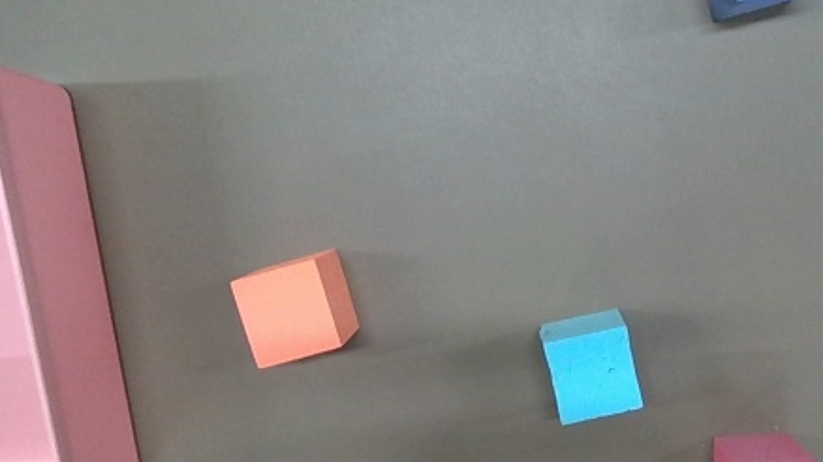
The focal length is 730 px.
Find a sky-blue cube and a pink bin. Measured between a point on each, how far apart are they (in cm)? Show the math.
Sky-blue cube: at (587, 348), depth ≈ 48.9 cm
Pink bin: at (23, 438), depth ≈ 55.8 cm
Gap across the image ≈ 43.6 cm
Depth gap = 55.8 − 48.9 = 6.9 cm
Total distance = √(gap across the image² + depth gap²) = √(43.6² + 6.9²) = 44.1 cm
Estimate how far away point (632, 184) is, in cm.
53.1
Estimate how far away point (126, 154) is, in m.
0.526
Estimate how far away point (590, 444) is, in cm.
56.5
